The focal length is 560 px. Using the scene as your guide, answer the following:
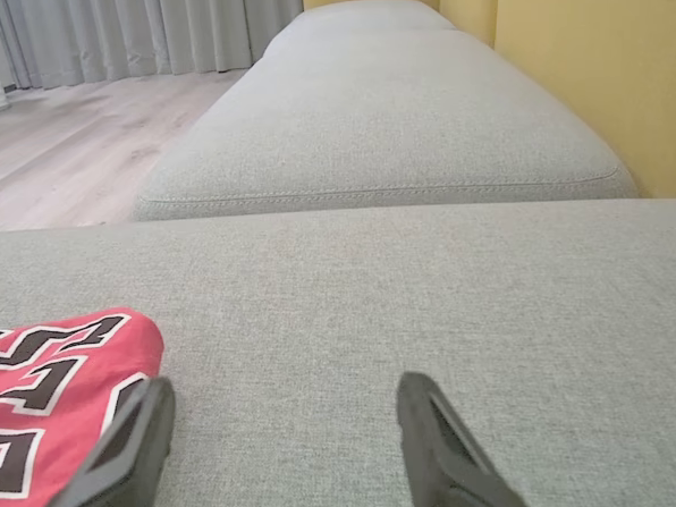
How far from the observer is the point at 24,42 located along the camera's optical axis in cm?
366.7

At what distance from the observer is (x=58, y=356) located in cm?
19.5

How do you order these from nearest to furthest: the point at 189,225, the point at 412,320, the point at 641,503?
the point at 641,503, the point at 412,320, the point at 189,225

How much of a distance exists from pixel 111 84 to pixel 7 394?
3.803m

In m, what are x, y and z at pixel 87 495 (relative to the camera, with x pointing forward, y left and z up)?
(0.072, 0.035, -0.034)

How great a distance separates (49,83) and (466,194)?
393.2cm

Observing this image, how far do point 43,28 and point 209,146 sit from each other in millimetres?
3632

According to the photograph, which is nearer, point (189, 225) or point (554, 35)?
point (189, 225)

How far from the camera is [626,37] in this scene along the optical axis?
28.89 inches

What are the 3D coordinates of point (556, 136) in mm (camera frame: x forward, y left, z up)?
(665, -236, 124)

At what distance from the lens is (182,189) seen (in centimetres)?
63.1

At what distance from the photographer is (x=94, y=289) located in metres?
0.316

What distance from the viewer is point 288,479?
0.189m

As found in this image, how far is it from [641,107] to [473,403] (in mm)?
574

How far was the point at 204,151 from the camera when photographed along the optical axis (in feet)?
2.278

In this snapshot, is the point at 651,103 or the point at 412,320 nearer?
the point at 412,320

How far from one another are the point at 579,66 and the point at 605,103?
13.5 centimetres

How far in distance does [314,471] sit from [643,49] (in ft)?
2.205

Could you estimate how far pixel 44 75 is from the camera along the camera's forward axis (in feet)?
12.318

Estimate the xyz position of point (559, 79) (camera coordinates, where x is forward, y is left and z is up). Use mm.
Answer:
(979, -347, 269)

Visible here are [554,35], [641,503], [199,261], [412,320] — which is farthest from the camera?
[554,35]

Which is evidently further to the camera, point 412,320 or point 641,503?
point 412,320

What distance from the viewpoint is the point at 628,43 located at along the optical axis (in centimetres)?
72.5
